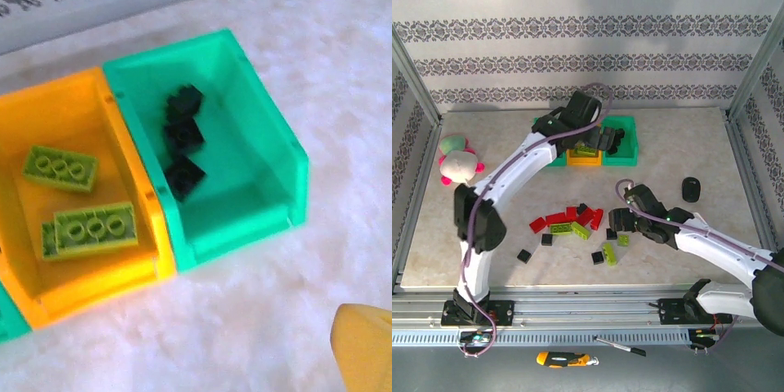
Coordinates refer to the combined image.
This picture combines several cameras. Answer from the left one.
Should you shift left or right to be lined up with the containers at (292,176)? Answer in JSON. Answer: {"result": "right"}
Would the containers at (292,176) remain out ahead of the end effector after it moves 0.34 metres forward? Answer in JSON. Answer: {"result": false}
